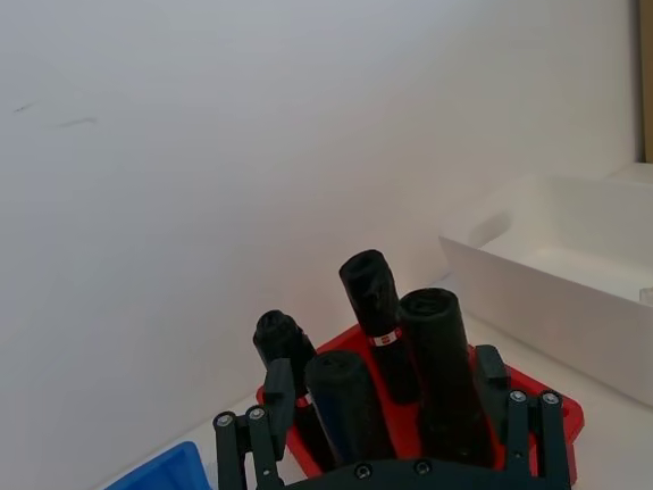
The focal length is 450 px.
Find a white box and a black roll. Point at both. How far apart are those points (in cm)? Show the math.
White box: at (553, 257), depth ≈ 61.2 cm
Black roll: at (338, 380), depth ≈ 26.9 cm
Gap across the image ≈ 27.8 cm
Depth gap = 61.2 - 26.9 = 34.3 cm
Total distance = sqrt(gap across the image^2 + depth gap^2) = sqrt(27.8^2 + 34.3^2) = 44.2 cm
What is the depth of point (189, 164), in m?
0.457
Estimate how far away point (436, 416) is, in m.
0.342
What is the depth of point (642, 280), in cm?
52.0
